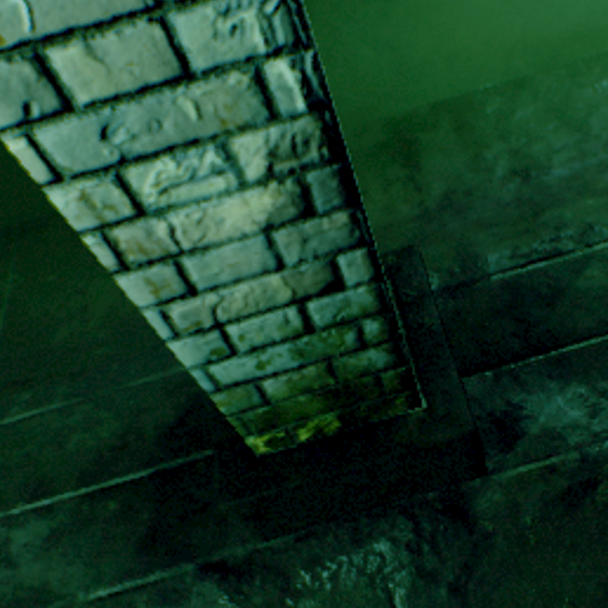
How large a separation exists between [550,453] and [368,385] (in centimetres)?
54

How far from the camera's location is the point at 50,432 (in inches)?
92.9

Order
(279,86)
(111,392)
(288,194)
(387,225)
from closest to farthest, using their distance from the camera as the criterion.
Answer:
(279,86), (288,194), (111,392), (387,225)

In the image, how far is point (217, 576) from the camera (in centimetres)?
189

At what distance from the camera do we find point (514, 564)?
174 centimetres

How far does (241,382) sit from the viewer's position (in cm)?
160

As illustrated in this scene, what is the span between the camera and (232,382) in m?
1.59

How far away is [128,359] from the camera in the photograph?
247 centimetres

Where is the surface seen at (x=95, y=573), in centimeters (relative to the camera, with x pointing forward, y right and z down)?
(201, -53, 71)

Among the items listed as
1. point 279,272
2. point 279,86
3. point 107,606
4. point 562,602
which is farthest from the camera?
point 107,606

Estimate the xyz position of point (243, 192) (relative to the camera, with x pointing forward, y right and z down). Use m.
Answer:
(1.25, -0.08, -0.16)

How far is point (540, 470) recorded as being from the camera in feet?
5.92

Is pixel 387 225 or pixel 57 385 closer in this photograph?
pixel 57 385

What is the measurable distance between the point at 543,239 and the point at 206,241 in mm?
1319

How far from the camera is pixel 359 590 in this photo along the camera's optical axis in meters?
1.80

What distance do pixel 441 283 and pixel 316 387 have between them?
79cm

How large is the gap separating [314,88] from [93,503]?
4.76 ft

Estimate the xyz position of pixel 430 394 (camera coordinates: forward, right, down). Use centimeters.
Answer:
(177, 30, 22)

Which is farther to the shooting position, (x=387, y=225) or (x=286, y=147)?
(x=387, y=225)

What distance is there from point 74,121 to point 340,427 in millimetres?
905

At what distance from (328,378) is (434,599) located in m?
0.64

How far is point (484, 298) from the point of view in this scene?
221cm

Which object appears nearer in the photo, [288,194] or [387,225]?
[288,194]
